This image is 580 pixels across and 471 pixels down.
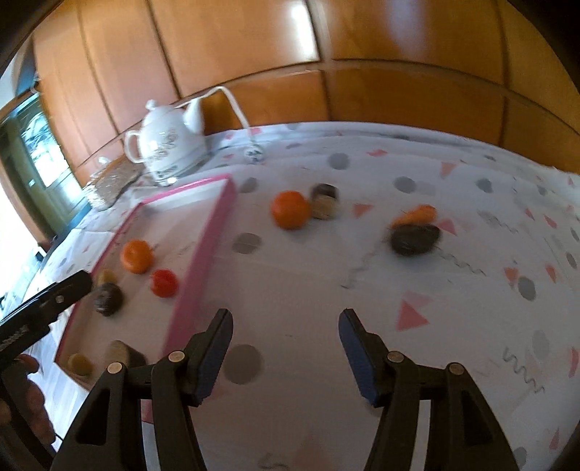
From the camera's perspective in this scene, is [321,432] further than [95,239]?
No

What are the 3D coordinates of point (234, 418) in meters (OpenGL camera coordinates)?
(-0.034, -0.110, -0.116)

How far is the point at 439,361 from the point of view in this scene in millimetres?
115

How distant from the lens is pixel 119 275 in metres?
0.240

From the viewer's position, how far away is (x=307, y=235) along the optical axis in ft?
0.725

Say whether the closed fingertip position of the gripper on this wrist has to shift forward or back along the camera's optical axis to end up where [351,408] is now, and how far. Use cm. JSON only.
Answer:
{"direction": "back", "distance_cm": 2.0}

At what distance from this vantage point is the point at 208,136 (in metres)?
0.486

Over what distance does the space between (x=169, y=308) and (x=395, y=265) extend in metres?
0.211

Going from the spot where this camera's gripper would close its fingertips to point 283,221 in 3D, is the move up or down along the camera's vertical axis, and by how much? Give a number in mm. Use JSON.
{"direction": "up", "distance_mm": 67}

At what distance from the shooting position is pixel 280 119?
428 mm

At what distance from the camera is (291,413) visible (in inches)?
4.51

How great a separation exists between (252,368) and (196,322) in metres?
0.066

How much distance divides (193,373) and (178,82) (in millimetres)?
632

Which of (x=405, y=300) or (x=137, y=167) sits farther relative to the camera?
(x=137, y=167)

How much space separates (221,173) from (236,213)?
114 mm

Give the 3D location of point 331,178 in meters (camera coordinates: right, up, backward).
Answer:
(0.063, 0.101, -0.286)

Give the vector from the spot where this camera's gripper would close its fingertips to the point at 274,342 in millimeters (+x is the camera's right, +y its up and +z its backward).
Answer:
(-9, -28, -23)

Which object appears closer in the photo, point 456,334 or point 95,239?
point 456,334

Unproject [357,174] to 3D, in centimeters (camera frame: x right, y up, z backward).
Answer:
(9.9, 10.7, -28.2)

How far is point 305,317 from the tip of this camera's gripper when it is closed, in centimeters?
3.8

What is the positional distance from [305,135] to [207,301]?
1.208ft

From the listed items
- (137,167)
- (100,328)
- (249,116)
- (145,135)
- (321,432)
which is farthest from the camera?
(137,167)

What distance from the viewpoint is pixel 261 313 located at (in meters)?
0.170

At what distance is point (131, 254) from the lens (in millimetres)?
212

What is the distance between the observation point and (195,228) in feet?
0.872

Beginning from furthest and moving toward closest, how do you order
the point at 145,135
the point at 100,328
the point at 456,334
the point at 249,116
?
the point at 249,116 → the point at 145,135 → the point at 100,328 → the point at 456,334

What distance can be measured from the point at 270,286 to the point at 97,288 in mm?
231
